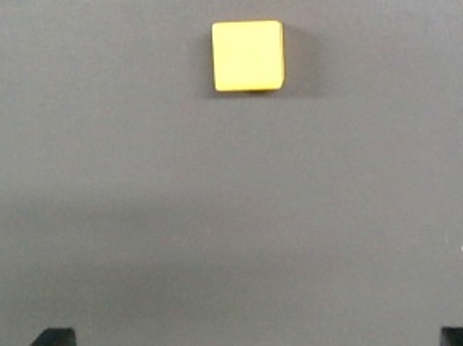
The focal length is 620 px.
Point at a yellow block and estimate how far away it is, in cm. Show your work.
Location: (248, 58)
Edge pixels: (214, 55), (283, 55)
Span in the image = 283 − 214 = 69 px
Real span ≈ 5.2 cm
Distance = focal length × real span / span in the image = 620 × 5.2 / 69 = 46.7 cm
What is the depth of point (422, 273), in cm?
53.3
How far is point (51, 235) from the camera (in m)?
0.540
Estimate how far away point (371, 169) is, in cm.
52.3
